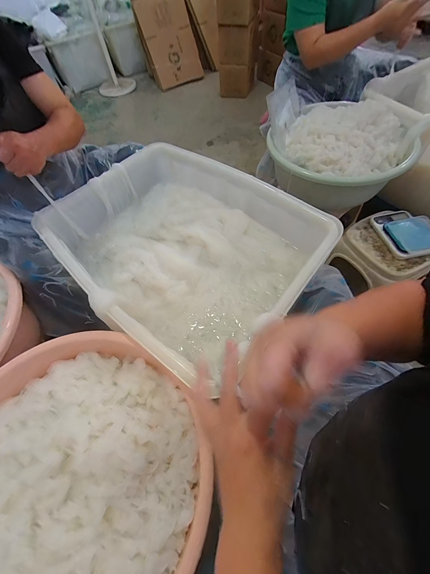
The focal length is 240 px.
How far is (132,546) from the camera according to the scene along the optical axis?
1.089 ft

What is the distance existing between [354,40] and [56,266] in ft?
4.245

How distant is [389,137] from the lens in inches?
32.41

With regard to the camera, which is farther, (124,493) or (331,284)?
(331,284)

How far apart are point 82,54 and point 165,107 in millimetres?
889

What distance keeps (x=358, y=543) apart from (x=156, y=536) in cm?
30.5

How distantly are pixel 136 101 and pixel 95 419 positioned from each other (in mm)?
2070

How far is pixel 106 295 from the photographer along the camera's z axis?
53.3 centimetres

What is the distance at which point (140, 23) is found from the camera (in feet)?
5.752

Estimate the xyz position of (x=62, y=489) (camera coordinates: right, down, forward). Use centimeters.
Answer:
(-23.1, 30.5, 36.6)

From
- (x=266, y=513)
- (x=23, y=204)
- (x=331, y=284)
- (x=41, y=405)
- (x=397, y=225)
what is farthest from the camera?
(x=397, y=225)

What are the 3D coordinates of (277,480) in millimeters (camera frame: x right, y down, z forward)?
(54, 167, 209)

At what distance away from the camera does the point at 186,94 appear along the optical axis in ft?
5.627

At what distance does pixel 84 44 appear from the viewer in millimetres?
1804

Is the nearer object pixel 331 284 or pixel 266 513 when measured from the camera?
pixel 266 513

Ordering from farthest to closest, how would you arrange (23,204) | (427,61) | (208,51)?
1. (208,51)
2. (427,61)
3. (23,204)

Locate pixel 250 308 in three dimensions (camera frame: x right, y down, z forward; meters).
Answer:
(0.089, 0.053, 0.595)

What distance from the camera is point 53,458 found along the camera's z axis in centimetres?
38.1

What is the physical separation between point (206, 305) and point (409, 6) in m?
1.152

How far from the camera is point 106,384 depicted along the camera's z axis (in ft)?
1.502

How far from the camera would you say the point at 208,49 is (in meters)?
1.995

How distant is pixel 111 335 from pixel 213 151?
1377 mm

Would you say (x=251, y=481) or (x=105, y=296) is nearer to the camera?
(x=251, y=481)
